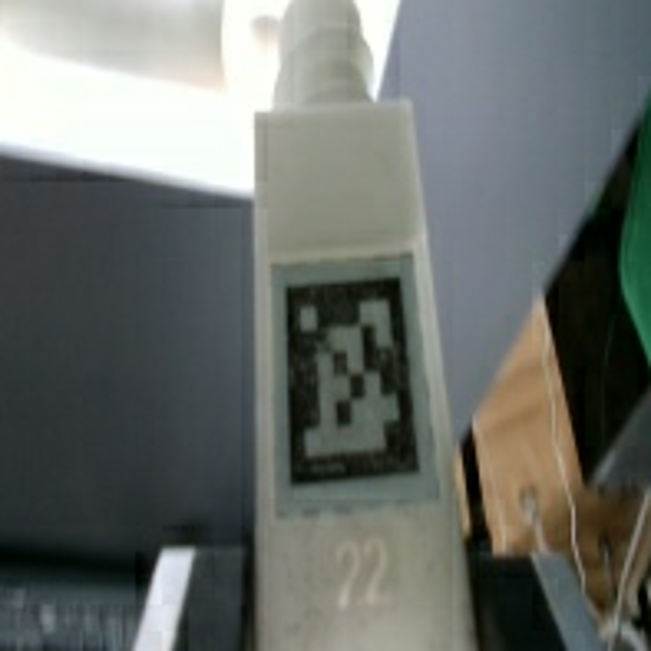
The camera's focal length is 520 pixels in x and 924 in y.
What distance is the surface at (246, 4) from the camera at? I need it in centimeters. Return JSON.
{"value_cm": 19.1}
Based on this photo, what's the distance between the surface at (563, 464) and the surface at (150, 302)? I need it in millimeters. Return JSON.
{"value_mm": 1882}
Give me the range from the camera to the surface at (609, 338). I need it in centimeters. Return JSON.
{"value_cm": 111.4}
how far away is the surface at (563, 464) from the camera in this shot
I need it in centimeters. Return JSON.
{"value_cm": 190.3}
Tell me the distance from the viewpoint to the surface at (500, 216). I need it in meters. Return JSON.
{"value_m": 0.299}
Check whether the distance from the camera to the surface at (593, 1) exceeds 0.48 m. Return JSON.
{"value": false}
